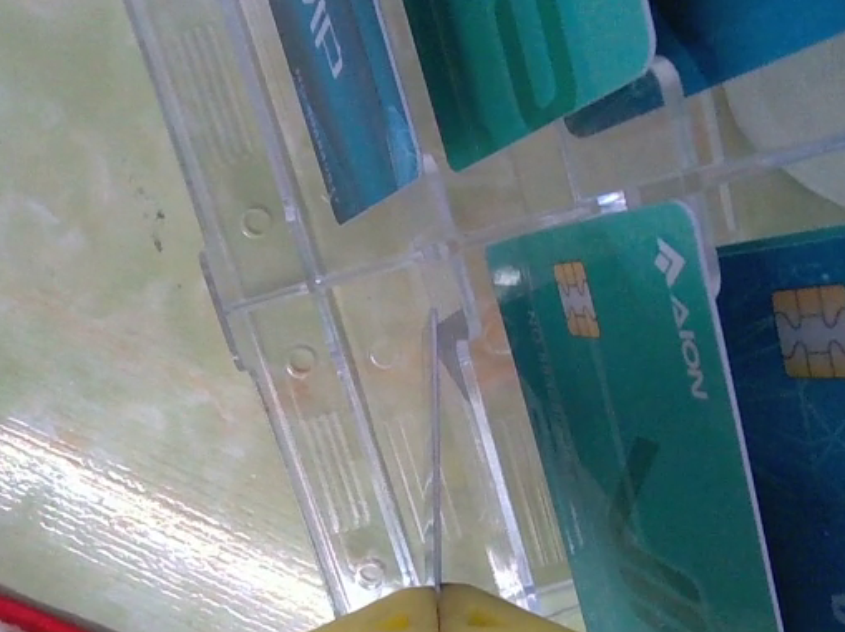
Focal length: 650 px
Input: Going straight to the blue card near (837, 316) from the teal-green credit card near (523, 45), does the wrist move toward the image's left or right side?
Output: Right.
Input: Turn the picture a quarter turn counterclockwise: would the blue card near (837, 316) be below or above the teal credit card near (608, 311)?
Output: Above.
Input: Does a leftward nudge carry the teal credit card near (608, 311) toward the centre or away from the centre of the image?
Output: Toward the centre.
